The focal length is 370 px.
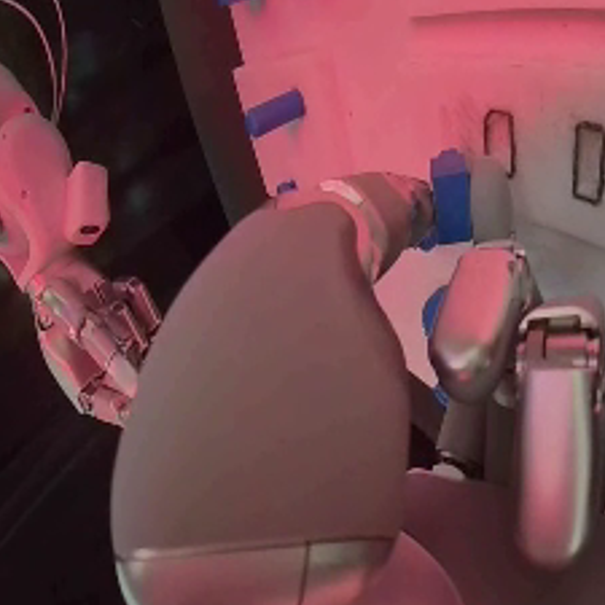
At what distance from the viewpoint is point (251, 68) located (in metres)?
0.274

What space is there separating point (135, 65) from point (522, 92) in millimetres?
1014

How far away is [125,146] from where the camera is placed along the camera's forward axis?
0.971 meters

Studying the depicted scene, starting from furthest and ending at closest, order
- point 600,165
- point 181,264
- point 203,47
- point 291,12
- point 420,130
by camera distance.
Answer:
1. point 181,264
2. point 203,47
3. point 291,12
4. point 420,130
5. point 600,165

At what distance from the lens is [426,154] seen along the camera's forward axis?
0.162 meters

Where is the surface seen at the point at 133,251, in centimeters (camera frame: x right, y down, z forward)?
(-53.6, -11.6, 111.9)

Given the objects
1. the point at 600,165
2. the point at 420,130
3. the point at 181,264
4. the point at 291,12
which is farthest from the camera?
the point at 181,264

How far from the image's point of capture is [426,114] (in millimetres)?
149

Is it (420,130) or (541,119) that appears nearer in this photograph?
(541,119)

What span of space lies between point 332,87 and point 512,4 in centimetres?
12.8

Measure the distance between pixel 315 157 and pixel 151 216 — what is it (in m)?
0.984

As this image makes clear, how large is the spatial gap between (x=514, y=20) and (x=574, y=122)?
37 millimetres

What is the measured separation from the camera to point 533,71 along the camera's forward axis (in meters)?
0.094

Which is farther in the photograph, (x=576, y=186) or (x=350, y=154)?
(x=350, y=154)

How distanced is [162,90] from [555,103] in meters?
1.052

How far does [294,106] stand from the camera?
22.6 cm

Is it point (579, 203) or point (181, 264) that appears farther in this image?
point (181, 264)

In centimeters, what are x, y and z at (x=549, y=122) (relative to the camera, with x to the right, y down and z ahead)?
(8.1, -5.0, 9.7)

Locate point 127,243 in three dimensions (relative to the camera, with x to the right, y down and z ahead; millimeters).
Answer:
(-547, -133, 1100)

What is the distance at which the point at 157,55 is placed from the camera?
0.867 metres

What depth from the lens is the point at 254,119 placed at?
0.216m

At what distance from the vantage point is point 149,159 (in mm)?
1023

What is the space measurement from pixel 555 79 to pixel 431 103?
6.1 cm
